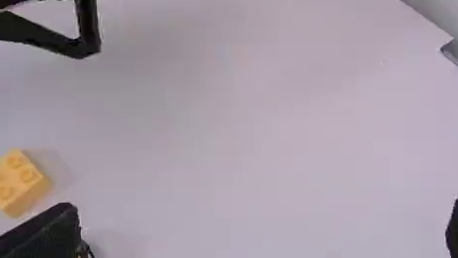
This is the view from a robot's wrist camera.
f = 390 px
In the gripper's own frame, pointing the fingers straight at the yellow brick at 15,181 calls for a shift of 17 centimeters to the left and 11 centimeters down.
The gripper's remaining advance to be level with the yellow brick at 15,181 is 14 centimeters.
